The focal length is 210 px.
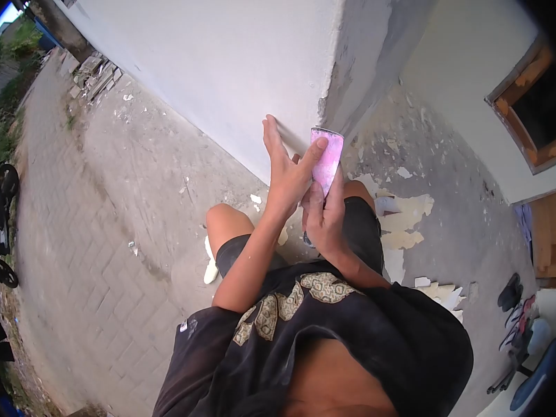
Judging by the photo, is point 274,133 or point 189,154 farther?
point 189,154

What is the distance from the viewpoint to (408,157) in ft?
2.574

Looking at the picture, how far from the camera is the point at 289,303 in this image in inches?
12.84

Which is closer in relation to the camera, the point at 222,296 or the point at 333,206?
the point at 333,206

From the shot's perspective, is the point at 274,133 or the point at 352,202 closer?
the point at 274,133

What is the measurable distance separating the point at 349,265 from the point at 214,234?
0.411 metres

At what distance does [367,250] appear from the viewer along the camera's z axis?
0.542 metres

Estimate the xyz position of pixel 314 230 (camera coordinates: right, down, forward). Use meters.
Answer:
(0.053, 0.032, 0.304)

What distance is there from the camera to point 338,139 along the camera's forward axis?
24.9cm

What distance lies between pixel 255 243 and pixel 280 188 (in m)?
0.089

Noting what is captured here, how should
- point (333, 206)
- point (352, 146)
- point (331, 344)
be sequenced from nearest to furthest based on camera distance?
point (331, 344), point (333, 206), point (352, 146)

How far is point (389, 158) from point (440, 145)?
0.324 metres

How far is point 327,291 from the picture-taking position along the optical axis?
296 millimetres

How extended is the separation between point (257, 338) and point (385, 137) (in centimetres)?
88.2

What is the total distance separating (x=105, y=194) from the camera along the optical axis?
3.198 ft

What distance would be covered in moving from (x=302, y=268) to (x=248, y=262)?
0.210 m

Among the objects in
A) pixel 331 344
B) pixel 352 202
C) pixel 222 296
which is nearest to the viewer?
pixel 331 344

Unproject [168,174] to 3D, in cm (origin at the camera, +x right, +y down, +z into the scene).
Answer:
(-52.5, -16.7, 92.7)

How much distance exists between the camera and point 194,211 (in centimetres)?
90.4

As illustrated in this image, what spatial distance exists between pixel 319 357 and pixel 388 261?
685 mm

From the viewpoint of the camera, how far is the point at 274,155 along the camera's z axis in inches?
11.72

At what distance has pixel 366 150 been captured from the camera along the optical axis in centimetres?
80.8

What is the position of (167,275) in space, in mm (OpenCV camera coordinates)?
(-518, 321, 878)
